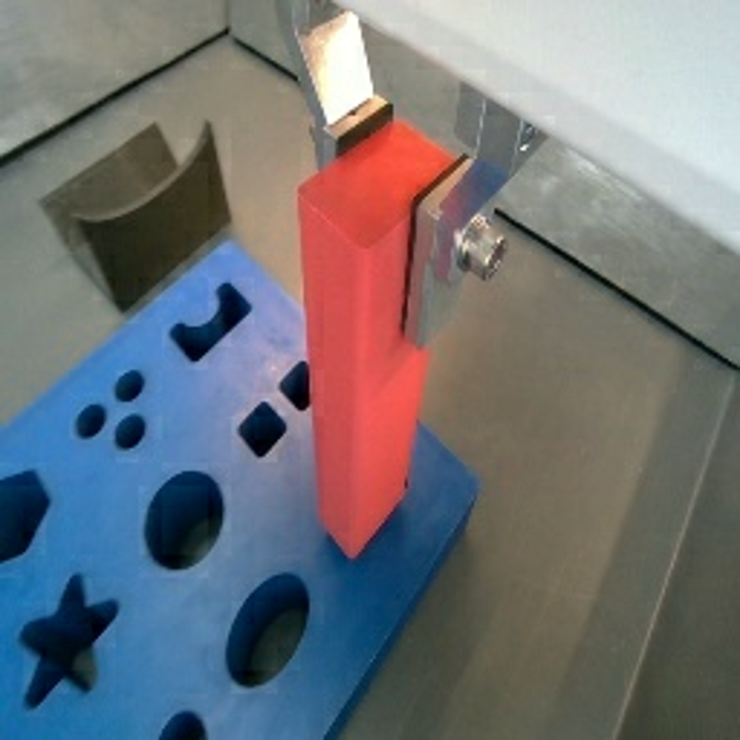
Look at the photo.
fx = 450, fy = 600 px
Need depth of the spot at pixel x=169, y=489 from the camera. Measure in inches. Around 10.2in.
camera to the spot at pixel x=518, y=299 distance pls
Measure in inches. Around 15.2in.
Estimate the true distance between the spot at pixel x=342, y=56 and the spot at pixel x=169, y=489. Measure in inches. Around 8.2in.
